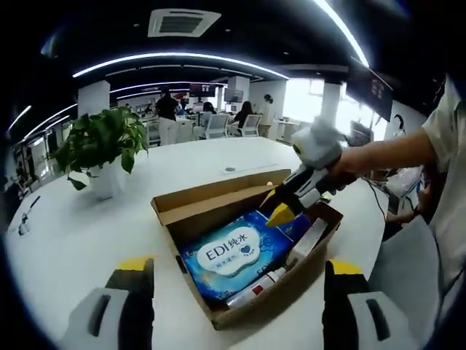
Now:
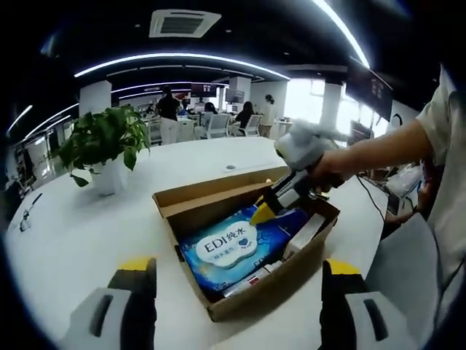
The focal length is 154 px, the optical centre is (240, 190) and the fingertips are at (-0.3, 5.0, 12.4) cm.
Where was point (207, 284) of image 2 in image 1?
[209, 293]
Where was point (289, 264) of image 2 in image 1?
[293, 272]
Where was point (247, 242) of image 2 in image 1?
[250, 249]
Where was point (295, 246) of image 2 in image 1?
[299, 252]
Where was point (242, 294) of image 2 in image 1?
[246, 305]
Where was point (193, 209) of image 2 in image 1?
[194, 216]
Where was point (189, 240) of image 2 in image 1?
[190, 248]
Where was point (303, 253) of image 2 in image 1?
[306, 260]
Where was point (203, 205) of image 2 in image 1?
[205, 212]
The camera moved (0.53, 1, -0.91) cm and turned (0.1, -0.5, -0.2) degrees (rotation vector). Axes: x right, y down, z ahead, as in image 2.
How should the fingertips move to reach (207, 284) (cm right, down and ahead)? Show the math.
In image 1: (209, 293)
Lens distortion: too large to triangulate
Depth ≈ 18.3 cm
Right of the camera ≈ -4.7 cm
Down from the camera ≈ 13.3 cm
From the fingertips = (right, down, depth) - fingertips = (-4.7, 13.3, 18.3) - (-0.3, 5.0, 12.4) = (-4.4, 8.3, 5.9) cm
Between the fingers? no
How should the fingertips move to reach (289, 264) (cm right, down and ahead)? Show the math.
In image 1: (293, 272)
Lens distortion: too large to triangulate
Depth ≈ 19.2 cm
Right of the camera ≈ 6.9 cm
Down from the camera ≈ 10.5 cm
From the fingertips = (right, down, depth) - fingertips = (6.9, 10.5, 19.2) - (-0.3, 5.0, 12.4) = (7.2, 5.5, 6.8) cm
Between the fingers? no
